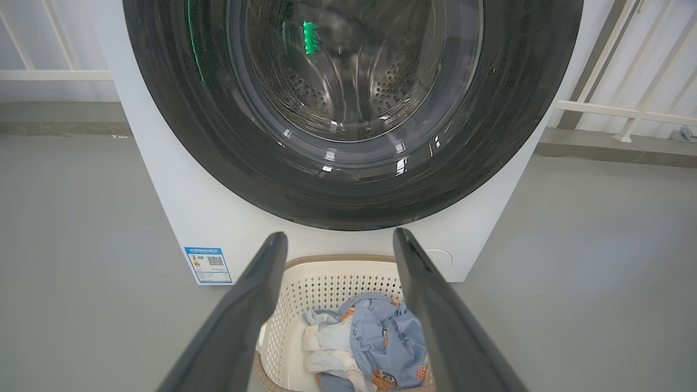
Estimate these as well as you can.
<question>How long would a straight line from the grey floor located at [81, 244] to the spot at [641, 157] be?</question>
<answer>Approx. 208.1 centimetres</answer>
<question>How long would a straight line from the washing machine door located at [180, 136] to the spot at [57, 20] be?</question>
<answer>Approx. 114.4 centimetres</answer>
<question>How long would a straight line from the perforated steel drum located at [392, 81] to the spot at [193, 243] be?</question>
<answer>Approx. 42.8 centimetres</answer>
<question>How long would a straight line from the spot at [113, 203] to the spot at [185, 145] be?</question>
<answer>Approx. 62.3 centimetres</answer>
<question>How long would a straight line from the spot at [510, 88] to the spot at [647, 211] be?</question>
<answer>Approx. 107.5 centimetres</answer>
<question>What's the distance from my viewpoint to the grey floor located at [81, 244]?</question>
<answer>Approx. 62.0 centimetres</answer>
